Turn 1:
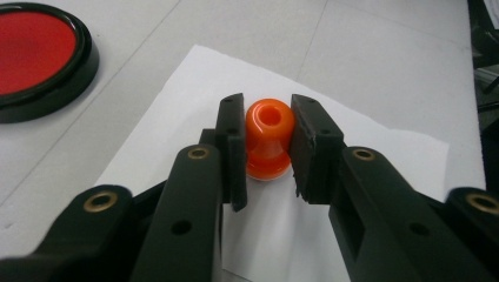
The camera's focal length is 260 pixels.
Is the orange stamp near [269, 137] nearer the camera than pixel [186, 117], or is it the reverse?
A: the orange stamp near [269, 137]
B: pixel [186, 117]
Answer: A
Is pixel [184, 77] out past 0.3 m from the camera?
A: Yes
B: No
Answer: B
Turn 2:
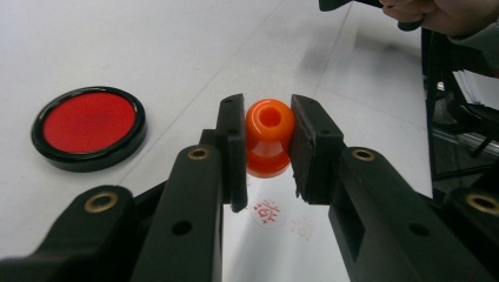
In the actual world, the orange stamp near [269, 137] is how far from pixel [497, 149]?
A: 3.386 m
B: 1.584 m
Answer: B
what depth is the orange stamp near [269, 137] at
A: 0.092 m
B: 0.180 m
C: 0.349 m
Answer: A
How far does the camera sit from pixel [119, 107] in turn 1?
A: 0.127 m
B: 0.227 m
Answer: A
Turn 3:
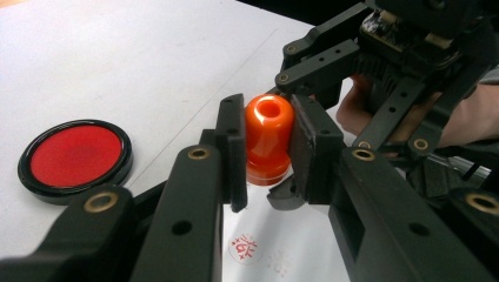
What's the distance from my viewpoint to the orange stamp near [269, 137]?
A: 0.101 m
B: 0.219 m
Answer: A
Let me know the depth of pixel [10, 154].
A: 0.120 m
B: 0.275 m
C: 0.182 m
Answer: C
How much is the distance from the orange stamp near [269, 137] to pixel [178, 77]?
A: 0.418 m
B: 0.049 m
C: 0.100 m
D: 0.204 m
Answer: D
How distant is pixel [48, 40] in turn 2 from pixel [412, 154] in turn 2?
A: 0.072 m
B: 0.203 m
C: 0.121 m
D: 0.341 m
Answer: D
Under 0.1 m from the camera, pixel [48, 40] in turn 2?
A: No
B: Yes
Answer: A
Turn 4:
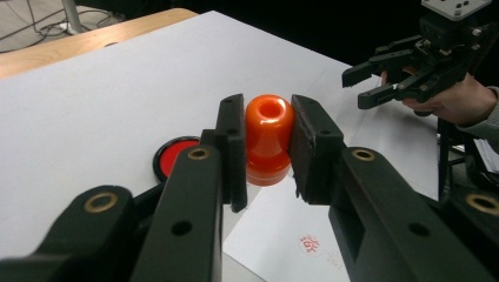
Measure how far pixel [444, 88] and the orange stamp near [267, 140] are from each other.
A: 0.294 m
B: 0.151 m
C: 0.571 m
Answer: A
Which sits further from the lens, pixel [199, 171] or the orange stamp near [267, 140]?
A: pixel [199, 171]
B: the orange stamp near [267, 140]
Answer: B
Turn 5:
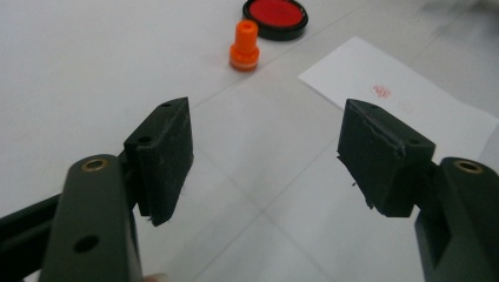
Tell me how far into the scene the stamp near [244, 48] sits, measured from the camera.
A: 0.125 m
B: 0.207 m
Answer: B
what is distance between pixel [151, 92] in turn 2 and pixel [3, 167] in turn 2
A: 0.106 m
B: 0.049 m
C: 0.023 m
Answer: A
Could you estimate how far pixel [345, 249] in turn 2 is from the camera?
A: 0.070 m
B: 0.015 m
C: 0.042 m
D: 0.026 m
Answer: A
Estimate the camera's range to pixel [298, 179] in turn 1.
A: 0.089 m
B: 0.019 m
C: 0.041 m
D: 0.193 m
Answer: A
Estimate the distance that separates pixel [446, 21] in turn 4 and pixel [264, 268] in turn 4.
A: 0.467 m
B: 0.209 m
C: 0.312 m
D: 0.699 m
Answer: C
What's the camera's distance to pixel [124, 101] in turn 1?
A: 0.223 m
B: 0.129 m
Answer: B
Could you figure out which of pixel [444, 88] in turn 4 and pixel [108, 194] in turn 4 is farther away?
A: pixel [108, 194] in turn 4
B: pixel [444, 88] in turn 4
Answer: B
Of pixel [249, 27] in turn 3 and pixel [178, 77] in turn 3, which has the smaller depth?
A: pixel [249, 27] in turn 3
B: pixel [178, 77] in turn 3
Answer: B
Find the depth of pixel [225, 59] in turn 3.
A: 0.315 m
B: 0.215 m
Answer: A
